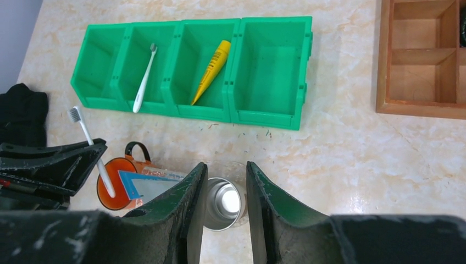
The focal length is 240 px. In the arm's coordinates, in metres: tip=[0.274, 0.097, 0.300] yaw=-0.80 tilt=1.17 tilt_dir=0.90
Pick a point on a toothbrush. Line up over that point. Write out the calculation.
Toothbrush: pixel (76, 117)
Spot straight below the gripper: (276, 189)
Offset right in the image ≈ -0.254 m
Offset up in the image ≈ 0.090 m
Image right, in the arm's axes = (cos(yaw), sin(yaw)) = (cos(-0.80), sin(-0.80)) = (0.697, -0.717)
Image up, in the arm's axes = (-sin(yaw), cos(yaw)) = (0.717, 0.697)
Move = offset right · image right + offset up · image up = -0.254 · (0.697, -0.717) + 0.090 · (0.717, 0.697) = (-0.113, 0.245) m
New position = tip + move = (0.274, 0.097) + (-0.113, 0.245) = (0.161, 0.342) m
Distance to move = √((-0.113)² + 0.245²) = 0.270 m
Lined up to begin with (within 0.02 m)? 0.270 ≥ 0.02, so no
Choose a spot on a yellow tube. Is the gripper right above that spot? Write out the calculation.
Yellow tube: pixel (220, 55)
Spot straight below the gripper: (276, 189)
Offset right in the image ≈ -0.093 m
Offset up in the image ≈ 0.256 m
Image right, in the arm's axes = (cos(yaw), sin(yaw)) = (cos(-0.80), sin(-0.80)) = (0.697, -0.717)
Image up, in the arm's axes = (-sin(yaw), cos(yaw)) = (0.717, 0.697)
Move = offset right · image right + offset up · image up = -0.093 · (0.697, -0.717) + 0.256 · (0.717, 0.697) = (0.119, 0.245) m
New position = tip + move = (0.274, 0.097) + (0.119, 0.245) = (0.393, 0.342) m
Distance to move = √(0.119² + 0.245²) = 0.272 m
Lined up (within 0.02 m)? 0.272 ≥ 0.02, so no
